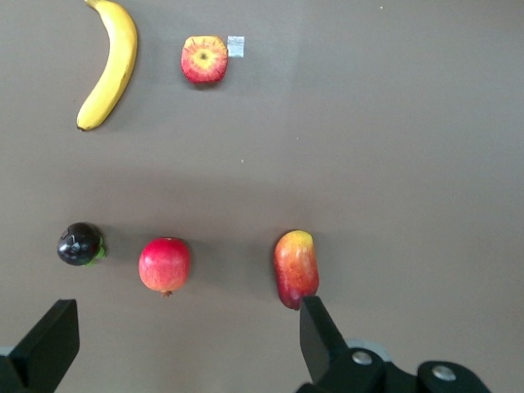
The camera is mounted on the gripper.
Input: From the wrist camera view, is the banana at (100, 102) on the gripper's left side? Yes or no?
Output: Yes.
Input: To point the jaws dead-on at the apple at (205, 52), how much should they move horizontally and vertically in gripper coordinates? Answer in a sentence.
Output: To center the apple at (205, 52) on the tool axis, the gripper moves 0.2 inches to the left and 7.0 inches up.
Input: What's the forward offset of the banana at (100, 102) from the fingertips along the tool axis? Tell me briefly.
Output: About 14.8 inches.
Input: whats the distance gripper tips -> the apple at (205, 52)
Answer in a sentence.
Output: The fingertips are 15.6 inches from the apple at (205, 52).
